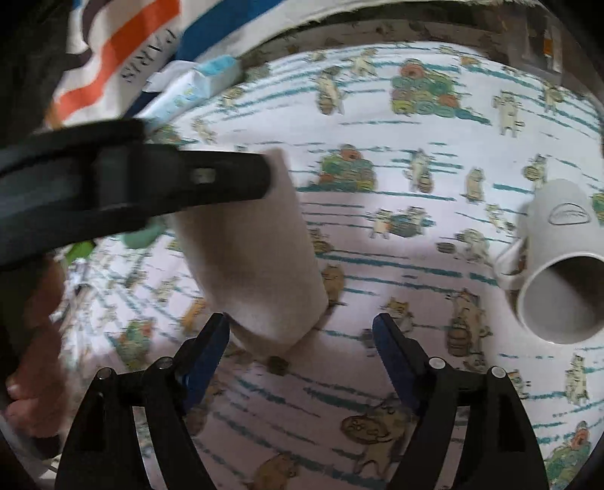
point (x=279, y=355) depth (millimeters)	144
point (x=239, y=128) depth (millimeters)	266
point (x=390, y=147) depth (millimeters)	219
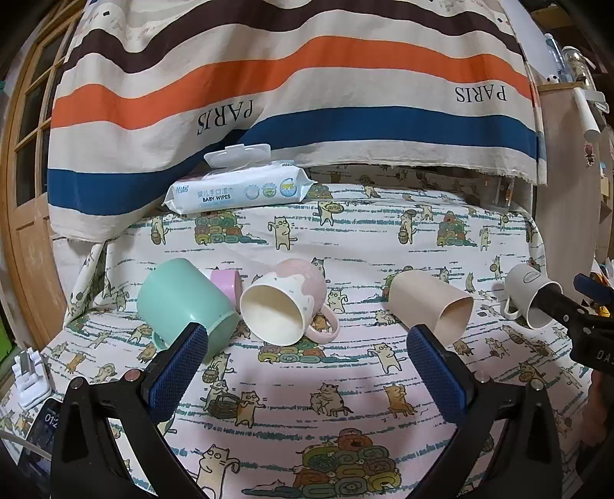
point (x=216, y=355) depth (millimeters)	240
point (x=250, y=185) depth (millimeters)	302
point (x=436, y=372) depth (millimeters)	74
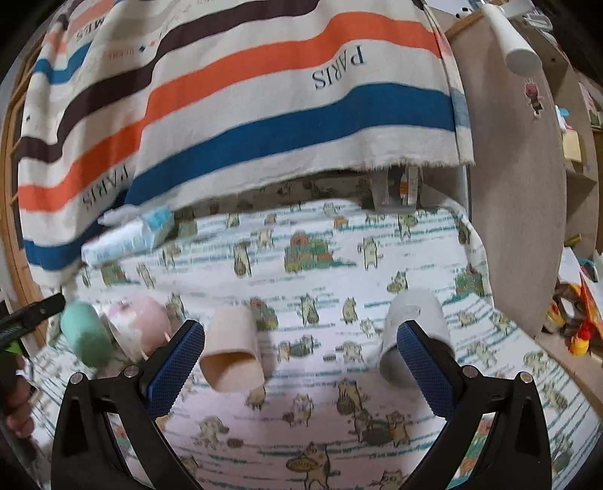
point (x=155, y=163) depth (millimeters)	342
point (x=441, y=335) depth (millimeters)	175
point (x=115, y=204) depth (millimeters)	371
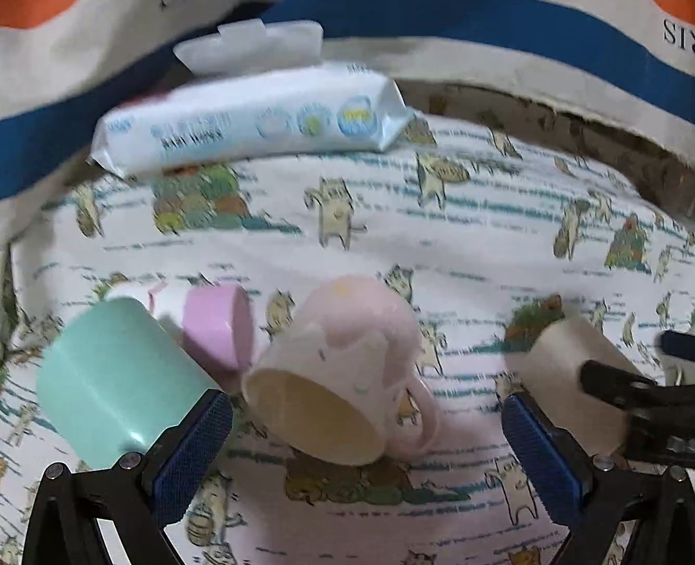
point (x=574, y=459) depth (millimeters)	58
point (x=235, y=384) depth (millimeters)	206
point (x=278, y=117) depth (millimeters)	165
